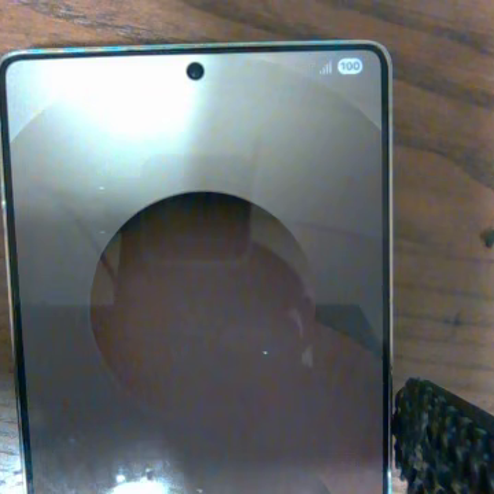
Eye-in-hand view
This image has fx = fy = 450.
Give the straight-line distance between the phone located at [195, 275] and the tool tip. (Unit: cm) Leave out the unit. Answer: 2.9
